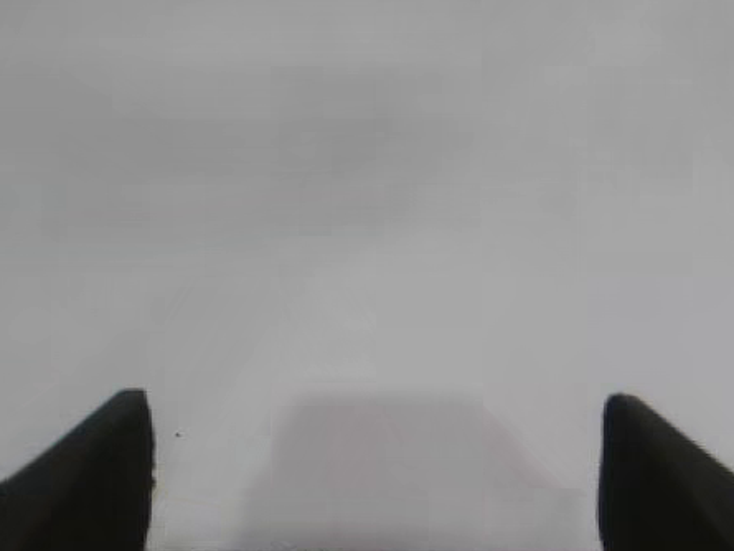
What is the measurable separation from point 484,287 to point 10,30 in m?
0.217

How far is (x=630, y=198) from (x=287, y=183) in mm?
133

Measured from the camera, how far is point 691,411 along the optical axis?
0.305 meters

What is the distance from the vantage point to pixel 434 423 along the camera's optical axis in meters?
0.309

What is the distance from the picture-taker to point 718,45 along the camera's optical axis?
0.335 meters

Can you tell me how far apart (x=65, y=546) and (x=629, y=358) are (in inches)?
9.94

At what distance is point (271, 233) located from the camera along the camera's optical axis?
0.326 m

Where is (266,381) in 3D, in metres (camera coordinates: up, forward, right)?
(-0.039, 0.315, -0.037)

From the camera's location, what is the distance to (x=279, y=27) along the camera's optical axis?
341 mm

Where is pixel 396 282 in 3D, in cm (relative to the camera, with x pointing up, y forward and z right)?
(-0.3, 32.0, 1.1)

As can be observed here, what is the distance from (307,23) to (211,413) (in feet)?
0.520

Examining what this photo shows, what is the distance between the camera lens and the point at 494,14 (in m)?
0.340

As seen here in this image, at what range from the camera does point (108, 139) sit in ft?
1.099

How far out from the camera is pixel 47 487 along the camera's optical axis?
0.093m

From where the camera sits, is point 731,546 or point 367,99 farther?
point 367,99

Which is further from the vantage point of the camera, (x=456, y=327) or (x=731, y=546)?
(x=456, y=327)

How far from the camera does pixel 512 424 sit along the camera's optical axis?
1.009ft

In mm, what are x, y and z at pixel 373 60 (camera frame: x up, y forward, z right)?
(87, 337, 3)

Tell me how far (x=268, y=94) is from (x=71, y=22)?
8.7 cm

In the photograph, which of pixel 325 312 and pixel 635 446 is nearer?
pixel 635 446

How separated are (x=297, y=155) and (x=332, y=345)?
2.99 inches
